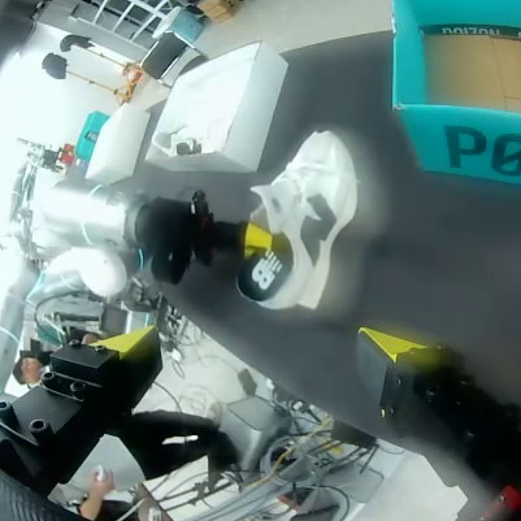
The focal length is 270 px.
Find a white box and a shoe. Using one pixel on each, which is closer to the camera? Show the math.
White box: pixel (220, 107), depth ≈ 68.7 cm
Shoe: pixel (309, 203), depth ≈ 37.0 cm
Comparison: 37.0 < 68.7
Answer: shoe
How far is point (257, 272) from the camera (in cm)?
36.1
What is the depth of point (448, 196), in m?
0.31
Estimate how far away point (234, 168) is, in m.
0.57
